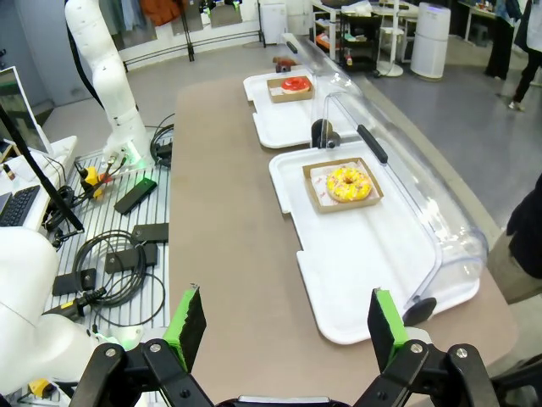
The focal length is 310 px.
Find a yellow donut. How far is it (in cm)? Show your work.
Pixel: (349, 186)
Endpoints: (327, 185), (371, 185)
Span in the image = 371 - 327 = 44 px
True span ≈ 9.3 cm
Distance from the camera = focal length · true span / span in the image = 310 · 9.3 / 44 = 65.5 cm
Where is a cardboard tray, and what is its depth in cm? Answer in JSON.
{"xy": [371, 201], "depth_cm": 60.1}
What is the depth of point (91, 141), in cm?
256.5
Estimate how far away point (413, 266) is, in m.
0.51
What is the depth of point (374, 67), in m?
3.03
